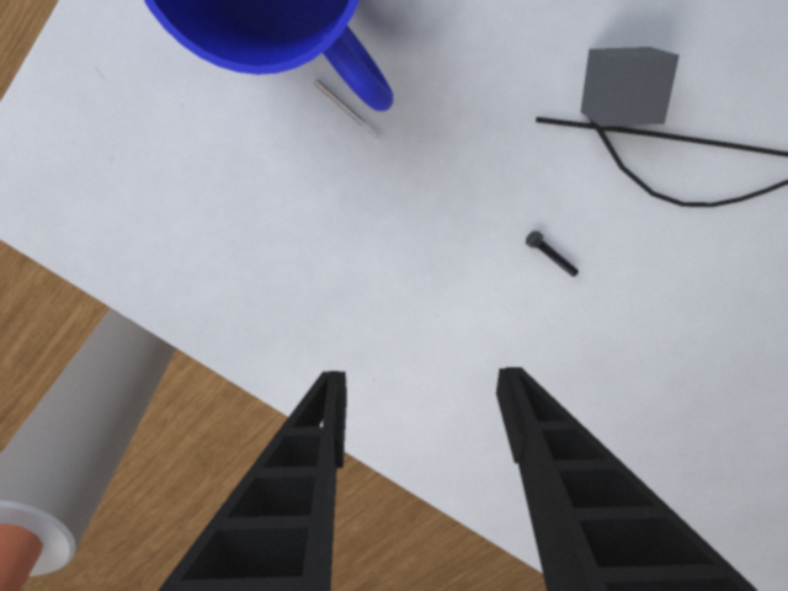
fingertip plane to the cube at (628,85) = 17 centimeters
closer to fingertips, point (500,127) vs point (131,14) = point (500,127)
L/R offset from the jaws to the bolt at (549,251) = 9 centimeters right
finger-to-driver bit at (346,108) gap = 20 centimeters
